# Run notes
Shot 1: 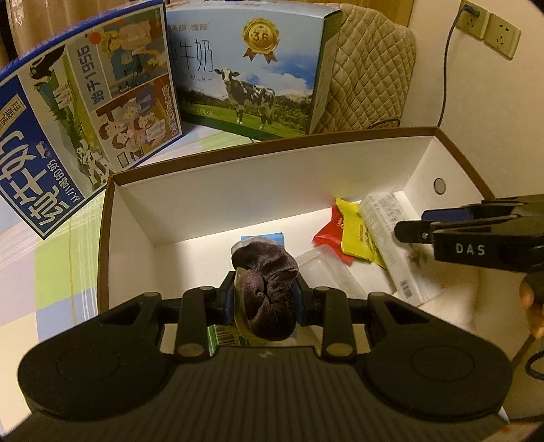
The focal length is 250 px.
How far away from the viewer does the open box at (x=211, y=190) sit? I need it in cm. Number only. 22.1
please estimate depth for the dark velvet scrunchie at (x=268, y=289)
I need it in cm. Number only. 13.3
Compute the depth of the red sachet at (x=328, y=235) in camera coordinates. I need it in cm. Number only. 25.6
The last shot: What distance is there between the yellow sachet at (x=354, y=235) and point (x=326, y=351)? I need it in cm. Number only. 20.3
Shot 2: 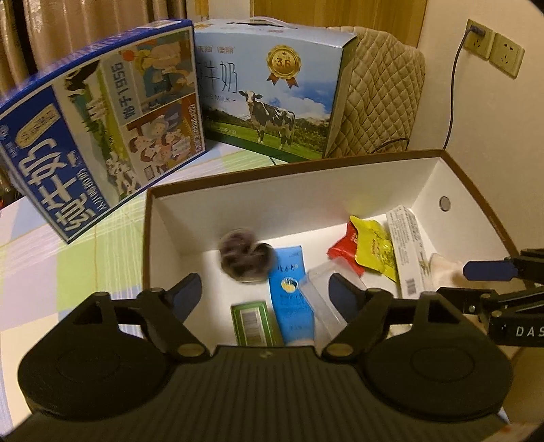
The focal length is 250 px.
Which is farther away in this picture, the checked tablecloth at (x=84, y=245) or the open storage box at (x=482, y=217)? checked tablecloth
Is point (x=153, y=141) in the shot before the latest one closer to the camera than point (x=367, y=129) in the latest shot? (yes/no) Yes
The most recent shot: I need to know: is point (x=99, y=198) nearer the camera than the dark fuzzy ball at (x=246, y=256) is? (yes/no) No
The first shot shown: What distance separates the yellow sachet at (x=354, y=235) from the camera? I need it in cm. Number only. 24.8
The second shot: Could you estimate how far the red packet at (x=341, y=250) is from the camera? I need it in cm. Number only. 27.7
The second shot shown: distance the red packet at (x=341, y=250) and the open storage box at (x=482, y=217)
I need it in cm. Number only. 18.1
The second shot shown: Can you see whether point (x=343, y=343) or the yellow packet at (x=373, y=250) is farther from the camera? yellow packet at (x=373, y=250)
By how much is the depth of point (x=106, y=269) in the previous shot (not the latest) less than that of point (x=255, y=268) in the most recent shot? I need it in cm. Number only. 12.0
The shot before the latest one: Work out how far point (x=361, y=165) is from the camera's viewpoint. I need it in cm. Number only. 25.3
